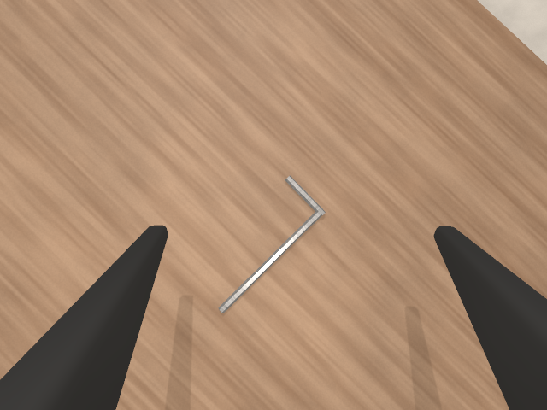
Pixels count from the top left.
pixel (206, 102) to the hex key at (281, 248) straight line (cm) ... 8.4
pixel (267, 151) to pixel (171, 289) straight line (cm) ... 8.3
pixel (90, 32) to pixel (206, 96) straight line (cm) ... 6.8
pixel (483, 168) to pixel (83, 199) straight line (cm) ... 20.8
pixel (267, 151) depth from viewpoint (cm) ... 16.3
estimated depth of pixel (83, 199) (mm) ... 154
